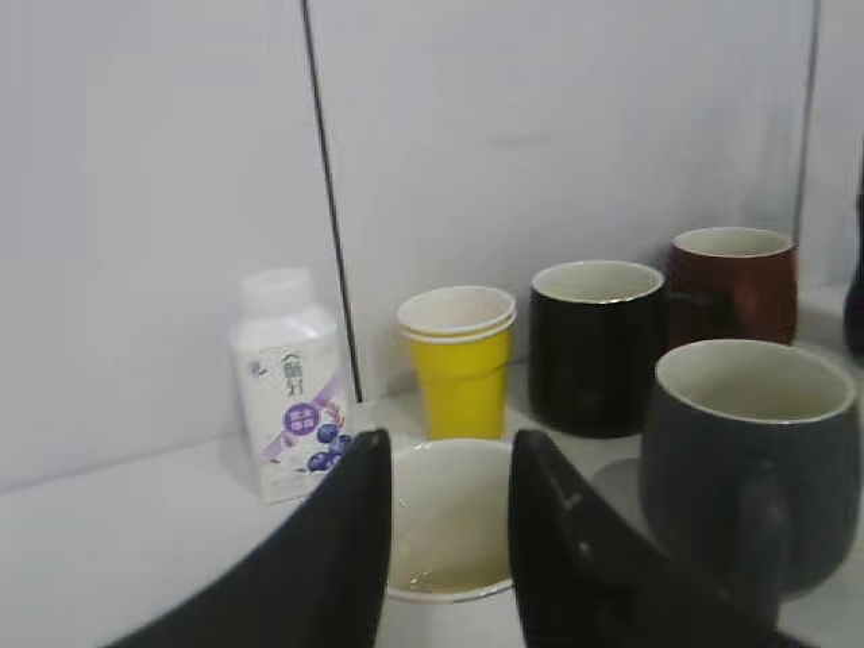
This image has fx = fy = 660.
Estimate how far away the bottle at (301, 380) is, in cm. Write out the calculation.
Real span ≈ 5.5 cm
Endpoints: (241, 391), (342, 373)
Apparent span = √((342 − 241)² + (391 − 373)²) = 103 px
Depth = focal length × real span / apparent span = 660 × 5.5 / 103 = 35.2 cm
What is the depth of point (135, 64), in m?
0.378
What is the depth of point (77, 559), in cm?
34.8
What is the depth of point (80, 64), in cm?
36.9
